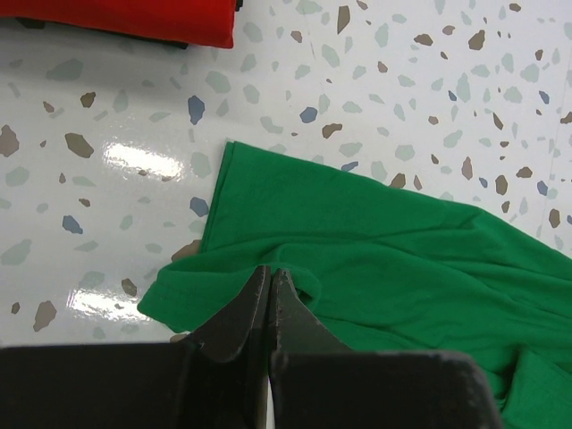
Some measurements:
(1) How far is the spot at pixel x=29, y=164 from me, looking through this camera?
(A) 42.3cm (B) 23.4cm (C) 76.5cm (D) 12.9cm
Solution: B
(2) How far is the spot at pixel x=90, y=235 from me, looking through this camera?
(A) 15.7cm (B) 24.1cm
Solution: B
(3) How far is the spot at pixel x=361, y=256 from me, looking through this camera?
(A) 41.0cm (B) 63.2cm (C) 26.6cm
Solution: C
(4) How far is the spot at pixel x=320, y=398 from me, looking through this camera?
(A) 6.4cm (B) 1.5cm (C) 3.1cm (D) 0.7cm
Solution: C
